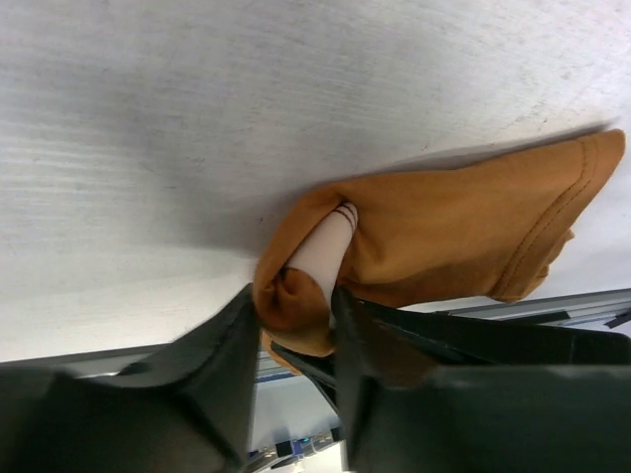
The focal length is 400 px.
| Distance (the spot at column 56, row 357, the underwear located at column 455, row 223) | 19.0 centimeters |
| estimated depth of the spot at column 56, row 357 | 18.3 centimeters |
| camera-to-underwear located at column 455, row 223 distance | 15.7 centimeters |
| distance from camera to the spot at column 49, row 34 | 7.3 centimeters |
| the spot at column 282, row 282 z-depth | 12.6 centimeters |
| farther from viewpoint the spot at column 163, row 366 vs the spot at column 453, row 141 | The spot at column 453, row 141 |
| the spot at column 464, row 360 vs the spot at column 498, row 261 farther | The spot at column 498, row 261 |
